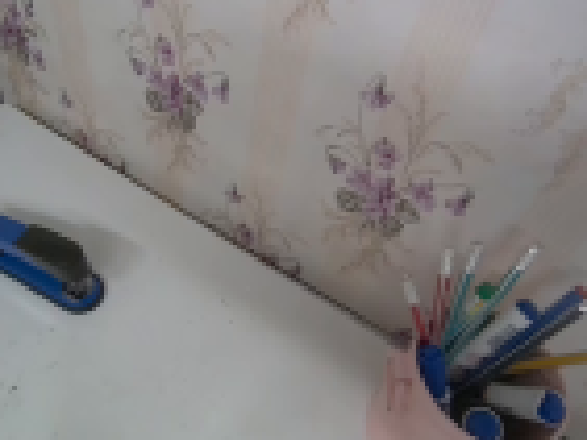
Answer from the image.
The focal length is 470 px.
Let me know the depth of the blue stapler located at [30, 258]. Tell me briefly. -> 0.380m from the camera.
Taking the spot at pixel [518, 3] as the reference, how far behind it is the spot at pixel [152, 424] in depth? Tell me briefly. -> Roughly 0.074m farther from the camera.
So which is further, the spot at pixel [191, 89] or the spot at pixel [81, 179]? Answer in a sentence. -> My answer is the spot at pixel [81, 179].
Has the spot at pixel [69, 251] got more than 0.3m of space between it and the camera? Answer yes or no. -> yes
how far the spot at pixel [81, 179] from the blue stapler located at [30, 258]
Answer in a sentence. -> My estimate is 0.143m.
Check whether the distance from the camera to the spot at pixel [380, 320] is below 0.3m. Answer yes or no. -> no
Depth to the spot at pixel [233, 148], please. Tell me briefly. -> Estimated at 0.441m.
